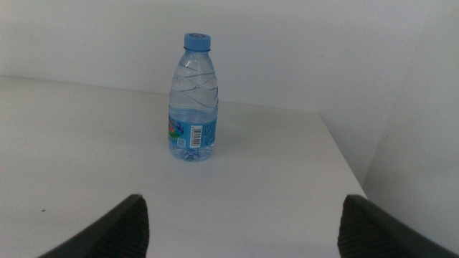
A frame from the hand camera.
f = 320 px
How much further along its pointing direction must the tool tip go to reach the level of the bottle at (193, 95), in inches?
11.9 in forward.
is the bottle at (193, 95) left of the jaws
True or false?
true
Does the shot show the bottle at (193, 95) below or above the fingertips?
Above.
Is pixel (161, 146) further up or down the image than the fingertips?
Up.
